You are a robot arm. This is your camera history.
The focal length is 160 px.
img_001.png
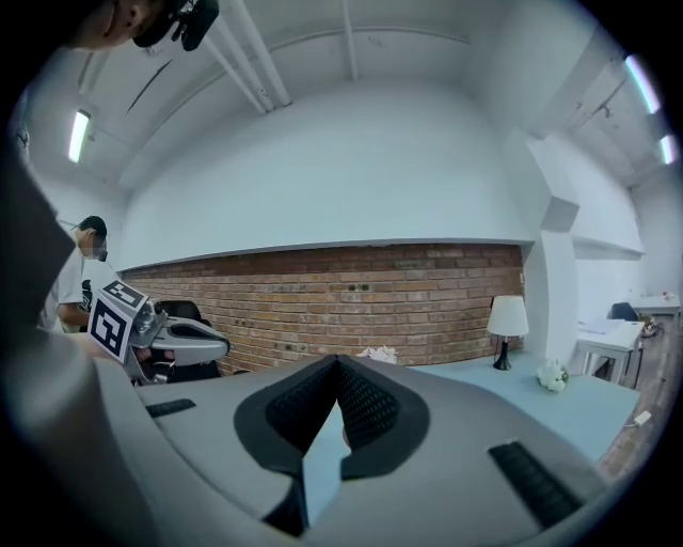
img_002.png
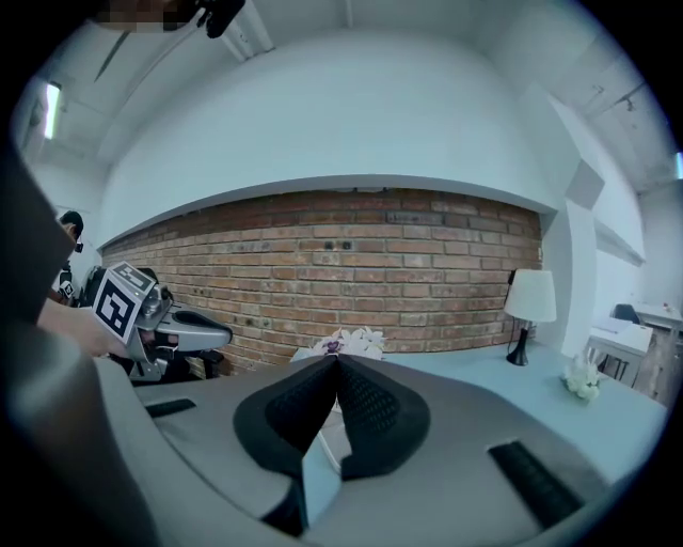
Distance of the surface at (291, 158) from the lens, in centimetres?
~49.6 centimetres
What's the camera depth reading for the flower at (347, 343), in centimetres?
~33.0 centimetres
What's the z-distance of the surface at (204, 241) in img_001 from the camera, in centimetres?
~91.3 centimetres
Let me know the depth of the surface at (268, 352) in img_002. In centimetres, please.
~67.1 centimetres
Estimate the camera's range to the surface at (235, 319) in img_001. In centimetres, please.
~95.4 centimetres
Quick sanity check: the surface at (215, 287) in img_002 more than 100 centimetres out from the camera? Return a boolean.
false
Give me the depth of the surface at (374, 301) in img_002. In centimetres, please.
~61.5 centimetres
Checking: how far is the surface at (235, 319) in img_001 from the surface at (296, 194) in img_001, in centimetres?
~89.2 centimetres
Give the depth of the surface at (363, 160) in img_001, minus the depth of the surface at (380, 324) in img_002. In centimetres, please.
16.0 centimetres
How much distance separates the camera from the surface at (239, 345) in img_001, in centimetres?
~92.8 centimetres
